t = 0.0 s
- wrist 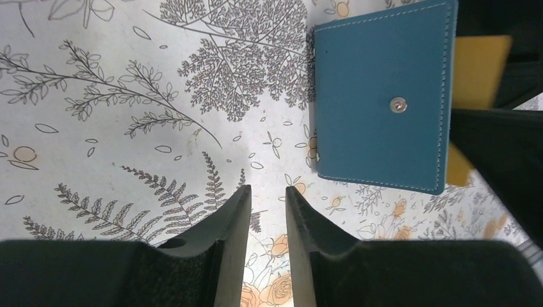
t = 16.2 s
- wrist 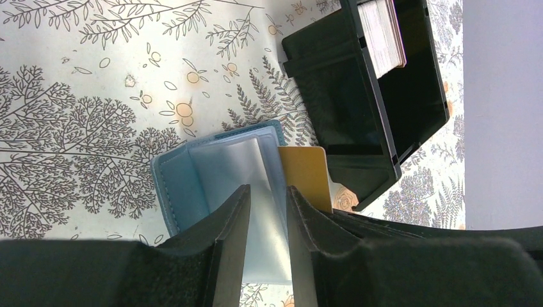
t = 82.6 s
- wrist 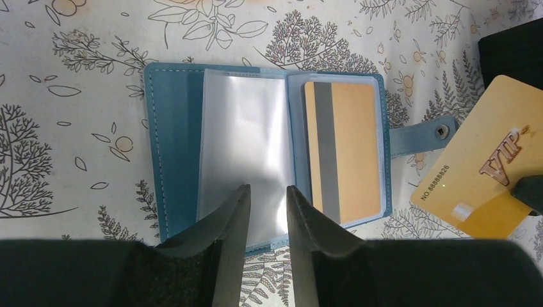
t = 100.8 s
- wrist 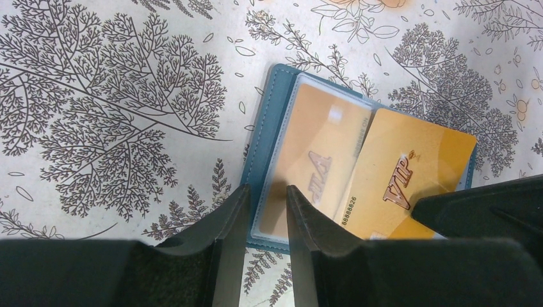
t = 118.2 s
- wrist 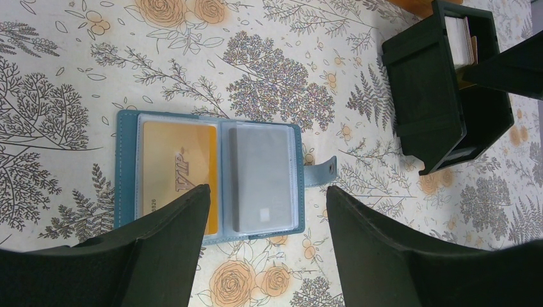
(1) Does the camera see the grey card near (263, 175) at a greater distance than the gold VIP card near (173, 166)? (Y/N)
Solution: Y
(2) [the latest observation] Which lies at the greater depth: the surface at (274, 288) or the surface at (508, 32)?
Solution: the surface at (508, 32)
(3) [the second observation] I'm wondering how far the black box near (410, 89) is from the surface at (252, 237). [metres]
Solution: 0.226 meters
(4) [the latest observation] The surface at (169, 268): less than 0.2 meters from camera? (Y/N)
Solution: Y
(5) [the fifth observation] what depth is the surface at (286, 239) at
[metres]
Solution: 0.253 meters
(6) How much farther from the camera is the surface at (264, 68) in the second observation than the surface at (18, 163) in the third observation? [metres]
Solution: 0.119 meters
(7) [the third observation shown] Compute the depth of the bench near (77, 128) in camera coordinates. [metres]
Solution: 0.119 meters
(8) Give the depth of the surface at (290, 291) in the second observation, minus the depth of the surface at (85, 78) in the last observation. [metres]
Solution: 0.057 meters
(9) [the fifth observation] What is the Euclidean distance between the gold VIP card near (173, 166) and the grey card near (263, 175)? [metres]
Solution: 0.073 meters
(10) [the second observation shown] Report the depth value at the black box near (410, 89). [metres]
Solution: 0.280 meters
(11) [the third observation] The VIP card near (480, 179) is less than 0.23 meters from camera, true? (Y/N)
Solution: Y
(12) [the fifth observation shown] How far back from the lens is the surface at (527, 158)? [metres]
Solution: 0.515 meters
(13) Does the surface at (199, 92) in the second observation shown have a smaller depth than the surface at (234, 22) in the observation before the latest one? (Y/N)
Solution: N
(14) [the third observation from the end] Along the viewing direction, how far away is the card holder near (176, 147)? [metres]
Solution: 0.135 meters
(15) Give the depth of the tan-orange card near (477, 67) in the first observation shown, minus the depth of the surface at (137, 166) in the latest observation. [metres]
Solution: -0.052 meters
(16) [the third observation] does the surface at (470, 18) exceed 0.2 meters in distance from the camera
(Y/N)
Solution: Y
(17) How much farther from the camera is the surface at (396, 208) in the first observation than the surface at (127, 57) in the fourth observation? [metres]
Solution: 0.134 meters
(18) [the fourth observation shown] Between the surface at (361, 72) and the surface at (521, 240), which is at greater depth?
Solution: the surface at (361, 72)
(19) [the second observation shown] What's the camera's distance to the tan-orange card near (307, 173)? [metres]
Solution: 0.150 meters
